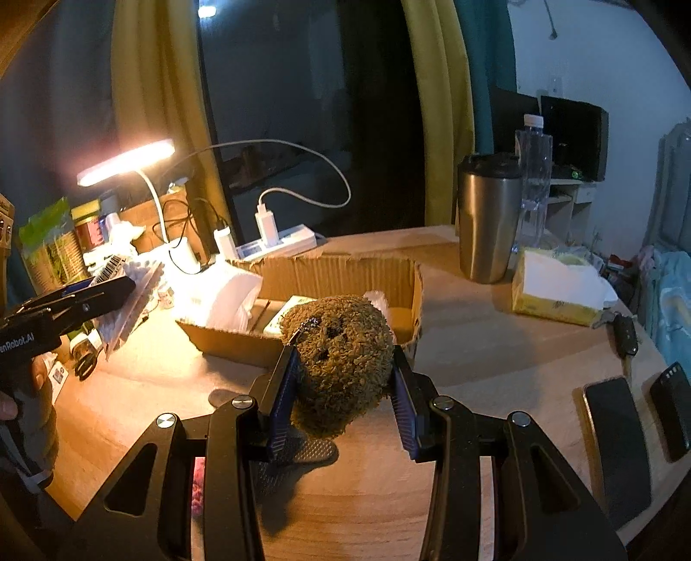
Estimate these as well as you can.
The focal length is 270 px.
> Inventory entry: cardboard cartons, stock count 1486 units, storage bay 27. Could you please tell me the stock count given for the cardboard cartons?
1486 units
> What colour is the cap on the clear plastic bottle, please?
White
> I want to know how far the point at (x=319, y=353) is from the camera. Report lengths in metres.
~0.110 m
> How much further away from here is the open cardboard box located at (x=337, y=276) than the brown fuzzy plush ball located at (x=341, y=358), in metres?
~0.214 m
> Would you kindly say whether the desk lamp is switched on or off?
Switched on
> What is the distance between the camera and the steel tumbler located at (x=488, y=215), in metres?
~0.276 m
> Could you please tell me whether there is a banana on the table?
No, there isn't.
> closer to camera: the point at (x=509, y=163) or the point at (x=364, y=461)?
the point at (x=364, y=461)
